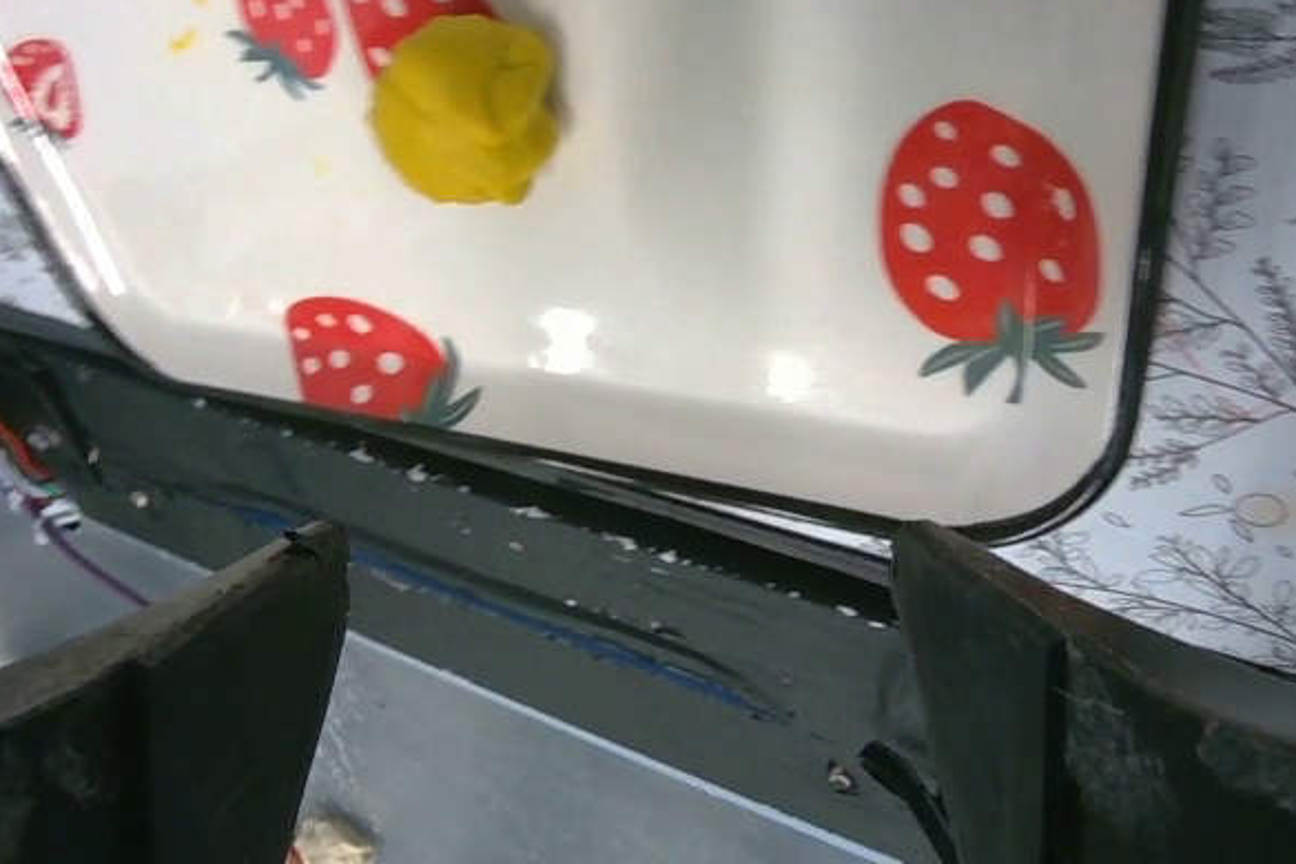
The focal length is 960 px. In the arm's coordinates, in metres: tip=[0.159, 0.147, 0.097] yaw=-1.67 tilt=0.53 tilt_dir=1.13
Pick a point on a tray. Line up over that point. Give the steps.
Tray: pixel (794, 302)
Spot straight below the gripper: (825, 256)
Error right in the picture ~ -0.006 m
Error up in the picture ~ -0.014 m
Picture right, in the arm's axes = (cos(yaw), sin(yaw)) = (cos(-1.67), sin(-1.67)) = (-0.099, -0.995)
Picture up, in the arm's axes = (-sin(yaw), cos(yaw)) = (0.995, -0.099)
Move = error right * picture right + error up * picture up = -0.006 * (-0.099, -0.995) + (-0.014) * (0.995, -0.099) = (-0.013, 0.007) m
New position = tip + move = (0.159, 0.147) + (-0.013, 0.007) = (0.146, 0.154) m
Distance to move = sqrt((-0.013)**2 + 0.007**2) = 0.015 m
Lined up before moving (within 0.02 m)? 0.015 < 0.02, so yes
